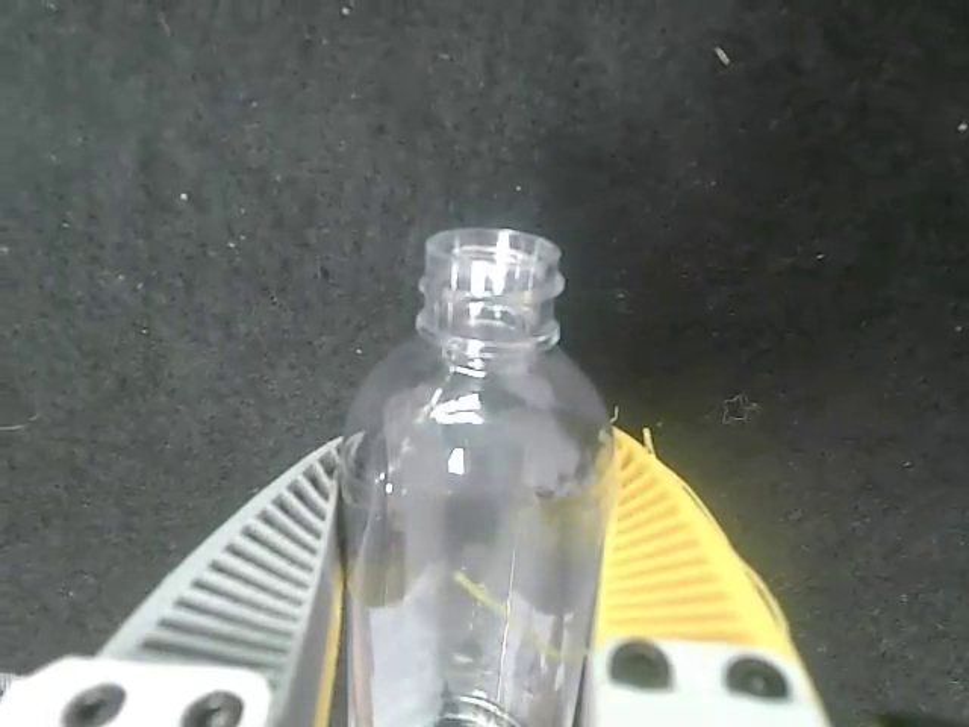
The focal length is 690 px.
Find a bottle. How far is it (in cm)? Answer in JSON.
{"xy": [479, 480], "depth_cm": 10.0}
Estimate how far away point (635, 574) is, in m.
0.096
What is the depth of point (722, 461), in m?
0.146
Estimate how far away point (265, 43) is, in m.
0.117
